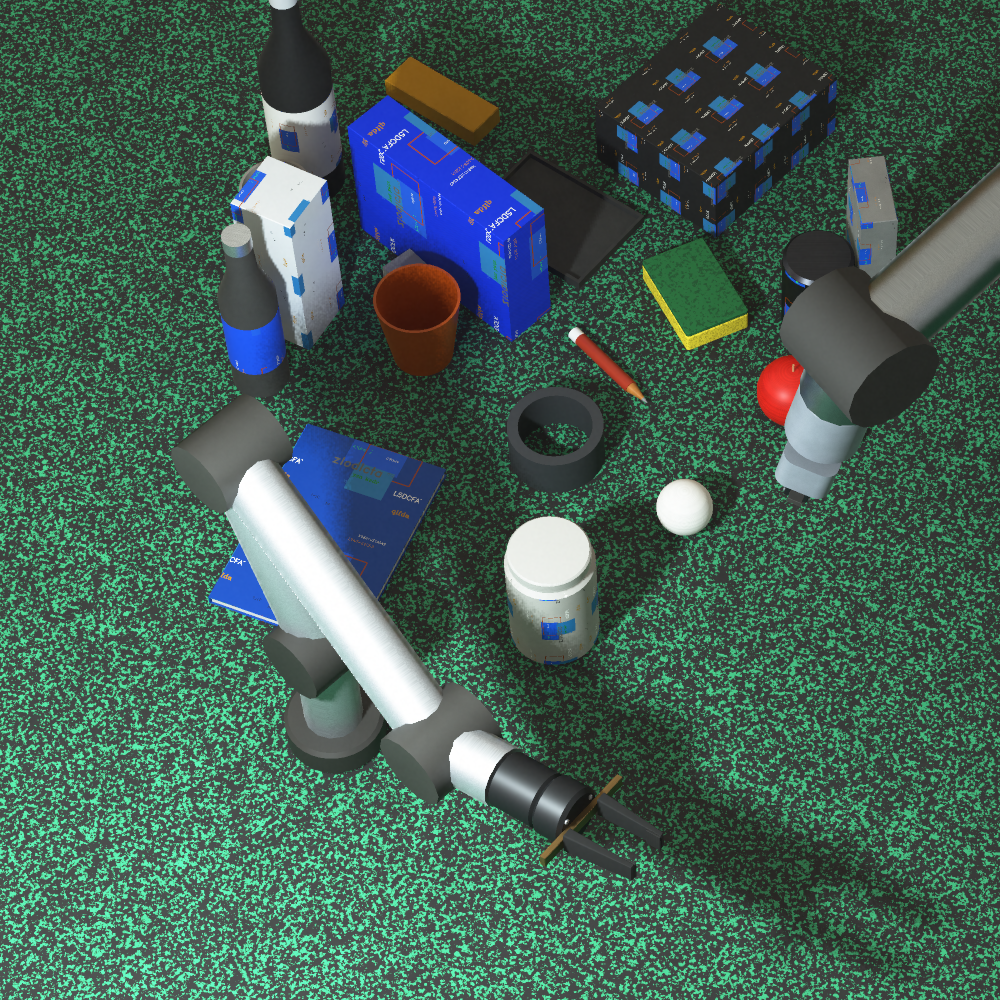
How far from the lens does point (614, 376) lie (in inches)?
144.28

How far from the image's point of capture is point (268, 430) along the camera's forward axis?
3.149 meters

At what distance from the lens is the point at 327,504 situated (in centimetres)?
359.2

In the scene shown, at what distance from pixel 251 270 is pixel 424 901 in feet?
2.184

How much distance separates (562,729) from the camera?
3.439m

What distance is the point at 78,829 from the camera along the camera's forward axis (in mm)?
3404

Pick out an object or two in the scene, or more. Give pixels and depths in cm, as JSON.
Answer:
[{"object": "box", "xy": [451, 215], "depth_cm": 362.4}]

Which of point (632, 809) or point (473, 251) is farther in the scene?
point (473, 251)

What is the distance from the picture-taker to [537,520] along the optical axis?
11.182 feet

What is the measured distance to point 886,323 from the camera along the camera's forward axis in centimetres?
308.2

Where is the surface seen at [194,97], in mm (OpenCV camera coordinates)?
(-339, -446, 3930)

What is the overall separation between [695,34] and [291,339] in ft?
1.819

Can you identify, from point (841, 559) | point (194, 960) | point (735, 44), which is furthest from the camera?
point (735, 44)

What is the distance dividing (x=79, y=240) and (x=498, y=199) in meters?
0.502

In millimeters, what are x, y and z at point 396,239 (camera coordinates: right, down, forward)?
(-110, -277, 3761)

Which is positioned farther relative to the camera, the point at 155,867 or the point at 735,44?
the point at 735,44

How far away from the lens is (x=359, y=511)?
3585 mm

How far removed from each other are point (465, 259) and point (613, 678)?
49.0 centimetres
